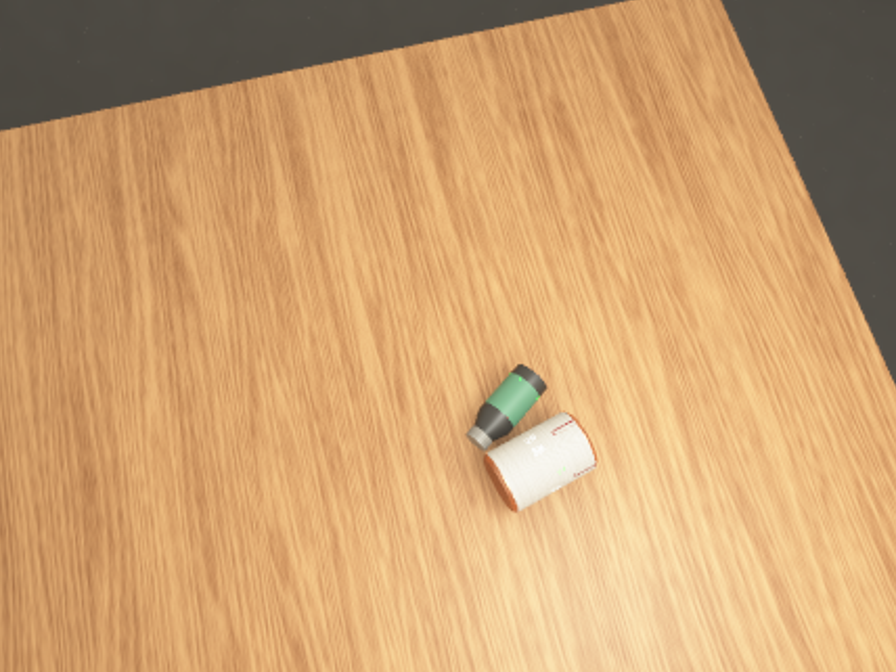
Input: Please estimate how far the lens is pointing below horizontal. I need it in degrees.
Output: 69 degrees
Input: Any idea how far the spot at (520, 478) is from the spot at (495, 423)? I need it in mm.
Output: 79 mm
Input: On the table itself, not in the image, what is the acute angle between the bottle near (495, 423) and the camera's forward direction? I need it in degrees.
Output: 43 degrees
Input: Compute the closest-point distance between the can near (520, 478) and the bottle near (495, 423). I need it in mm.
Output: 8 mm
